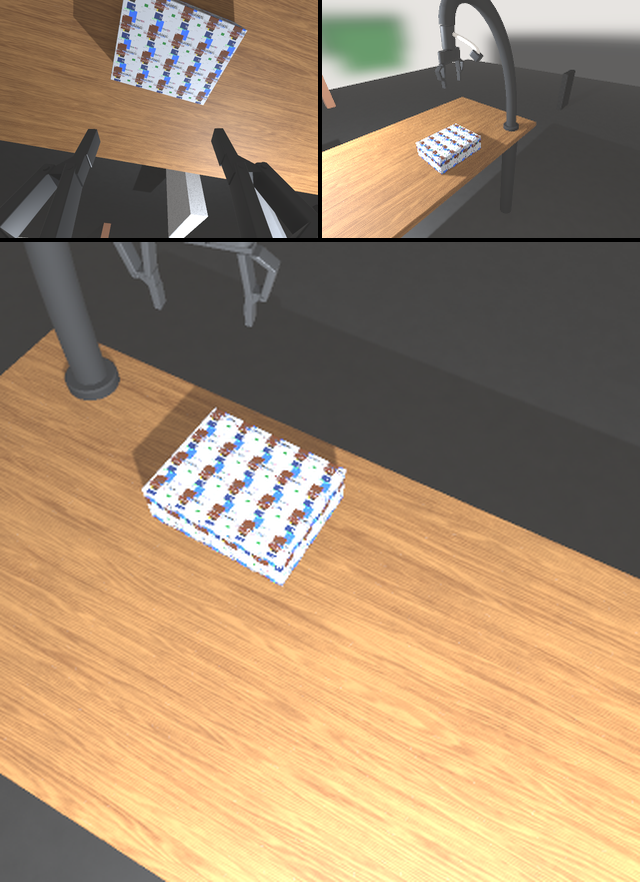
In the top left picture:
The estimated depth of the spot at (74, 1) from the camera is 14.4 in.
The estimated depth of the spot at (115, 194) from the camera is 93.6 in.
The segment joining the spot at (194, 81) and the box at (173, 48) has a length of 3.6 in.
Judging by eye, the box at (173, 48) is 13.9 in from the camera.
Between the spot at (74, 1) and the spot at (285, 55), the distance is 19.9 in.
